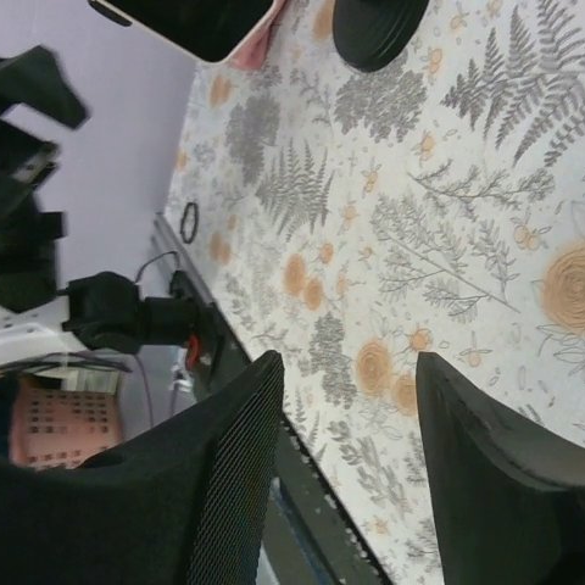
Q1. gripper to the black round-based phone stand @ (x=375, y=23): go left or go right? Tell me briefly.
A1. The black round-based phone stand? right.

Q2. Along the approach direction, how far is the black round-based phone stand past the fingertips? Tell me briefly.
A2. 34.1 cm in the pointing direction.

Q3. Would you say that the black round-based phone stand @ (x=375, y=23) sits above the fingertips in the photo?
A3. Yes.

